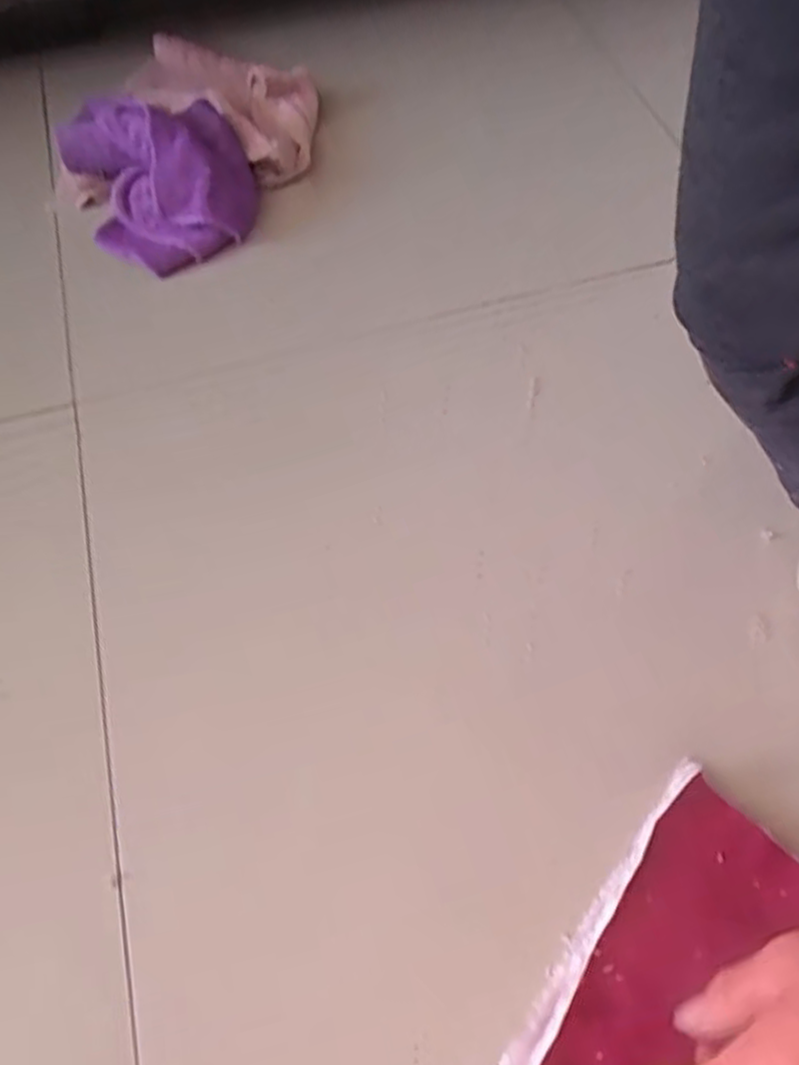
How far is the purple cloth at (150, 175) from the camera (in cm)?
58.1
